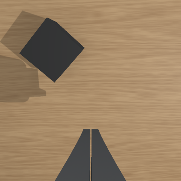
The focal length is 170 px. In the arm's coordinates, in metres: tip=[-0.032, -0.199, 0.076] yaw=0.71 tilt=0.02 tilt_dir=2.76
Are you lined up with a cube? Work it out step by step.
Cube: at (51, 49)
Where the gripper would land: (91, 102)
Gap right in the picture ≈ -0.029 m
Gap up in the picture ≈ 0.054 m
Picture right, in the arm's axes = (cos(yaw), sin(yaw)) = (cos(0.71), sin(0.71)) = (0.758, 0.652)
Picture up, in the arm's axes = (-sin(yaw), cos(yaw)) = (-0.652, 0.758)
Move = gap right * picture right + gap up * picture up = -0.029 * (0.758, 0.652) + 0.054 * (-0.652, 0.758) = (-0.057, 0.022) m
Target = tip + move = (-0.032, -0.199) + (-0.057, 0.022) = (-0.089, -0.177) m
Distance to move = sqrt((-0.057)^2 + 0.022^2) = 0.061 m
Lined up (within 0.02 m)? 0.061 >= 0.02, so no
